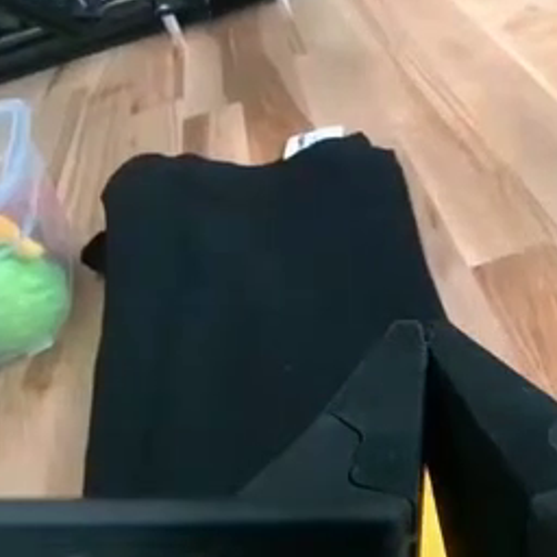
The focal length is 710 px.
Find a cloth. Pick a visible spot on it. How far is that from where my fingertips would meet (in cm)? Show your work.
Where the fingertips would meet: pixel (431, 351), depth ~ 10.9 cm
Cloth: pixel (257, 260), depth ~ 32.4 cm
Forward = object depth - fingertip depth = 32.4 - 10.9 = 21.5 cm
Right of the fingertips ~ -5.9 cm
Down from the fingertips ~ -0.5 cm
Total distance = sqrt(forward**2 + right**2 + down**2) = sqrt(21.5**2 + (-5.9)**2 + (-0.5)**2) = 22.3 cm
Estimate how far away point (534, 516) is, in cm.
5.6
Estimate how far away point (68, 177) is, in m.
0.478
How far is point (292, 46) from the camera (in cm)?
56.8
